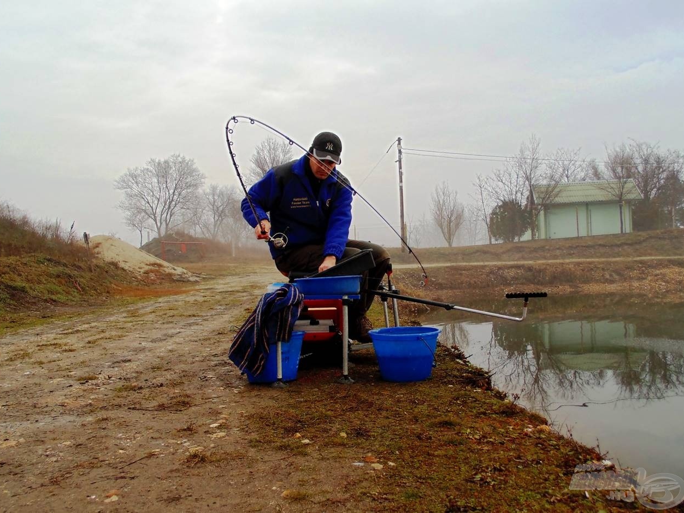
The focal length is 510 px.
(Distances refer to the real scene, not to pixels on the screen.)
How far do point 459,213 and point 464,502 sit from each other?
44.8m

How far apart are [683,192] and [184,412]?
4526 cm

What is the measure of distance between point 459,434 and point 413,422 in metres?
0.30

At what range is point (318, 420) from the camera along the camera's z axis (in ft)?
9.93

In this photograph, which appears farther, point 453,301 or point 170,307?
point 453,301

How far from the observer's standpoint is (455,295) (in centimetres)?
1678

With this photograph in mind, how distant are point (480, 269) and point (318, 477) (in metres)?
19.4

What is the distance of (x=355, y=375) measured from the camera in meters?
4.26

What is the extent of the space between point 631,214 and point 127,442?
41384mm

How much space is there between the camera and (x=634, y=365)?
5976 mm

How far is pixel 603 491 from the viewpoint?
6.89 feet

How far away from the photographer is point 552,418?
12.9ft

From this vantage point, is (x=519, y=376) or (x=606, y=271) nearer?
(x=519, y=376)

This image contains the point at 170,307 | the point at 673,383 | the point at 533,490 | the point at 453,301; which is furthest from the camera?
the point at 453,301

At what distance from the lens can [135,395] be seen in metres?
3.69

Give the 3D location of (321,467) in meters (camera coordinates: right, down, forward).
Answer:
(-0.09, 0.98, 2.34)

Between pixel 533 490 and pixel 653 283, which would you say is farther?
pixel 653 283

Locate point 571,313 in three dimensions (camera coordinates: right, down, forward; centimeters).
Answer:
(517, 129, 1137)

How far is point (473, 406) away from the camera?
10.8ft

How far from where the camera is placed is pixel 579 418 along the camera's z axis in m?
4.00

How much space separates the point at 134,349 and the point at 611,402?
4831 mm

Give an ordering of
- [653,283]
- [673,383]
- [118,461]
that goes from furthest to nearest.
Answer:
[653,283] > [673,383] > [118,461]

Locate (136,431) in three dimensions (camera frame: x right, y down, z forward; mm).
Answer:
(-1167, 998, 2873)
